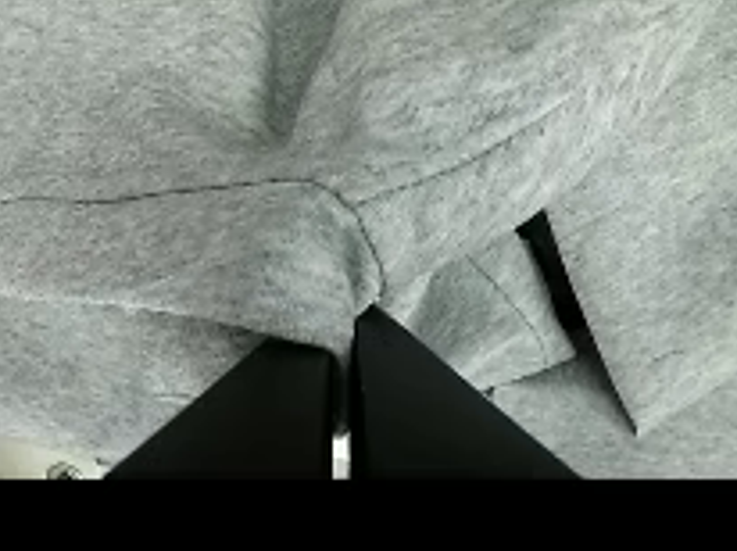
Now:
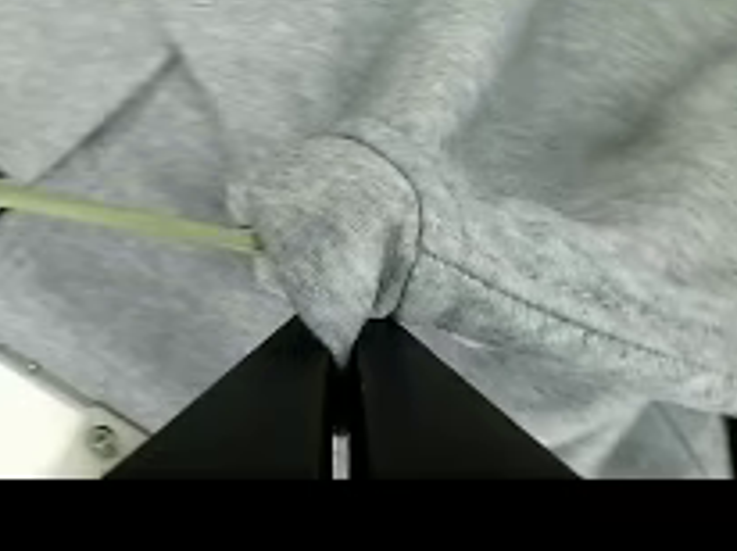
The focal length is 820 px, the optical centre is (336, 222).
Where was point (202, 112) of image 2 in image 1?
out of view
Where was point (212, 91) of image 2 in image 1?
out of view
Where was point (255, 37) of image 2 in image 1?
out of view
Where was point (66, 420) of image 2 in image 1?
out of view
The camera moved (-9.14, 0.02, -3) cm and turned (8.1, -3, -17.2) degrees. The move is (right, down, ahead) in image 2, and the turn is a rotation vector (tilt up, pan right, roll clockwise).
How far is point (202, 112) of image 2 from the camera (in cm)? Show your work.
In image 1: out of view, so can't triangulate
Depth ~ 42.4 cm
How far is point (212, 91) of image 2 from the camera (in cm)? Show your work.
In image 1: out of view, so can't triangulate
Depth ~ 41.3 cm
